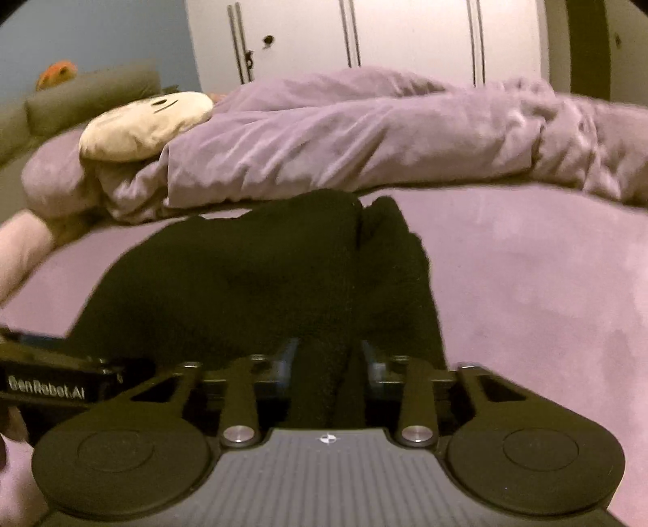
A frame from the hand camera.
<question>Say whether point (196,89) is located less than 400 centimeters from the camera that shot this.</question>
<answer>yes</answer>
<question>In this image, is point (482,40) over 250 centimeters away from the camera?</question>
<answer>no</answer>
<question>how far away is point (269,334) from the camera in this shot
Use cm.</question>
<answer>14.4</answer>
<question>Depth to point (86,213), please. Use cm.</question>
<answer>56.2</answer>
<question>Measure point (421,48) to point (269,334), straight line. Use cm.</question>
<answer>199.6</answer>
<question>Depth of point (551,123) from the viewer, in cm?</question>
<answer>35.6</answer>
